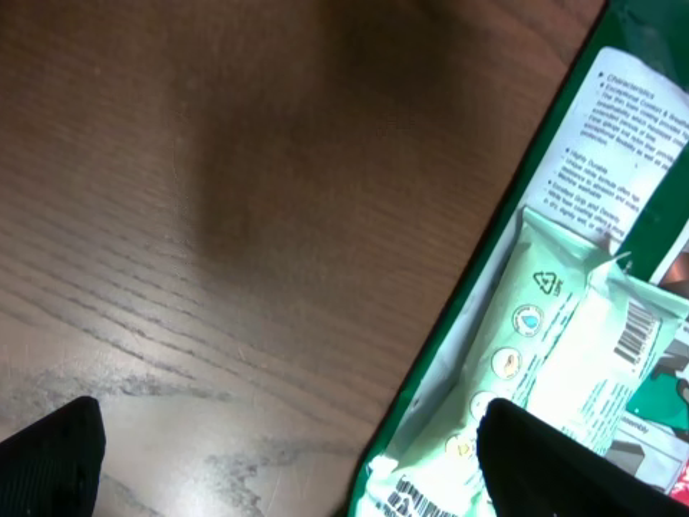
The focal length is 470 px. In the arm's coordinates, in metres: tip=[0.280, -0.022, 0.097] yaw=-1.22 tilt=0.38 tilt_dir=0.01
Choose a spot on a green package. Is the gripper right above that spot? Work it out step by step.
Green package: pixel (630, 173)
Spot straight below the gripper: (252, 312)
Offset right in the picture ≈ 0.160 m
Offset up in the picture ≈ 0.062 m
Picture right, in the arm's axes = (cos(yaw), sin(yaw)) = (cos(-1.22), sin(-1.22)) = (0.344, -0.939)
Picture up, in the arm's axes = (-sin(yaw), cos(yaw)) = (0.939, 0.344)
Move = offset right * picture right + offset up * picture up = 0.160 * (0.344, -0.939) + 0.062 * (0.939, 0.344) = (0.113, -0.129) m
Target = tip + move = (0.280, -0.022) + (0.113, -0.129) = (0.393, -0.151) m
Length of the move = sqrt(0.113^2 + (-0.129)^2) = 0.171 m
Lined up (within 0.02 m)? 0.171 >= 0.02, so no
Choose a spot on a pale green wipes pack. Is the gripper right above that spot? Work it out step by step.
Pale green wipes pack: pixel (579, 325)
Spot straight below the gripper: (252, 312)
Offset right in the picture ≈ 0.128 m
Offset up in the picture ≈ 0.000 m
Picture right, in the arm's axes = (cos(yaw), sin(yaw)) = (cos(-1.22), sin(-1.22)) = (0.344, -0.939)
Picture up, in the arm's axes = (-sin(yaw), cos(yaw)) = (0.939, 0.344)
Move = offset right * picture right + offset up * picture up = 0.128 * (0.344, -0.939) + 0.000 * (0.939, 0.344) = (0.044, -0.120) m
Target = tip + move = (0.280, -0.022) + (0.044, -0.120) = (0.324, -0.142) m
Length of the move = sqrt(0.044^2 + (-0.120)^2) = 0.128 m
Lined up (within 0.02 m)? 0.128 >= 0.02, so no
